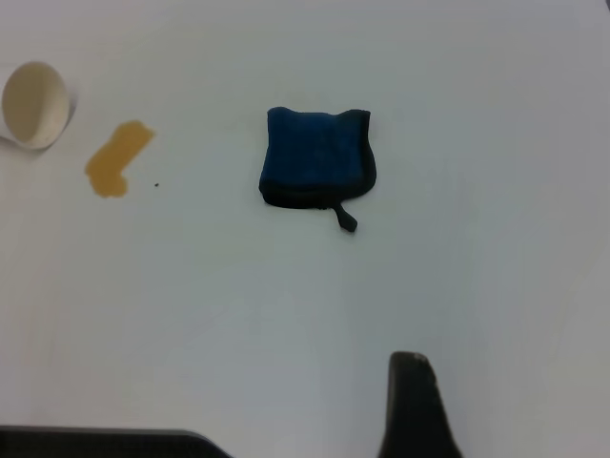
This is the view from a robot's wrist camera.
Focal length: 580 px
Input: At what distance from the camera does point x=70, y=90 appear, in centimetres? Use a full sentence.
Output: Seen from the camera, point x=70, y=90 lies at a depth of 67.7 centimetres.
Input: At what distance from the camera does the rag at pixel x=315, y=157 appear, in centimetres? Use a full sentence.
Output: Seen from the camera, the rag at pixel x=315, y=157 lies at a depth of 59.2 centimetres.
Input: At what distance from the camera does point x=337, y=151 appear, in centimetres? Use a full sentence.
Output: Seen from the camera, point x=337, y=151 lies at a depth of 59.7 centimetres.
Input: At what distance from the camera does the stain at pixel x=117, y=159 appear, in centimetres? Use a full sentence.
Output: Seen from the camera, the stain at pixel x=117, y=159 lies at a depth of 61.6 centimetres.
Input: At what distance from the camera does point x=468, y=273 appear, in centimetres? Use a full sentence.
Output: Seen from the camera, point x=468, y=273 lies at a depth of 52.4 centimetres.
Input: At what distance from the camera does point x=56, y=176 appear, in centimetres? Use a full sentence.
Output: Seen from the camera, point x=56, y=176 lies at a depth of 60.6 centimetres.
